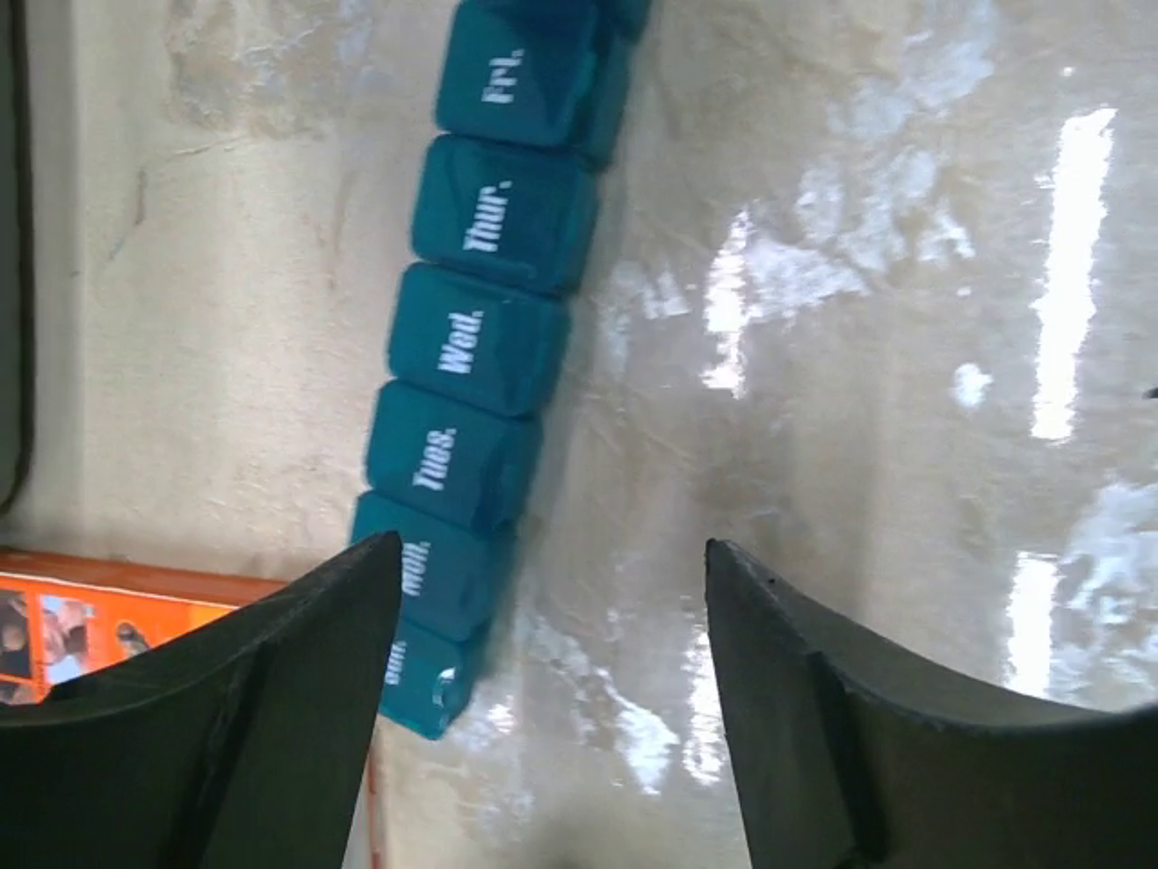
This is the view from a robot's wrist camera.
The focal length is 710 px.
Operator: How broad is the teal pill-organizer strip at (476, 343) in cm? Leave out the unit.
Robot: 2.7
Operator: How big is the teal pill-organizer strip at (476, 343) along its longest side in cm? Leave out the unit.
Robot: 4.1
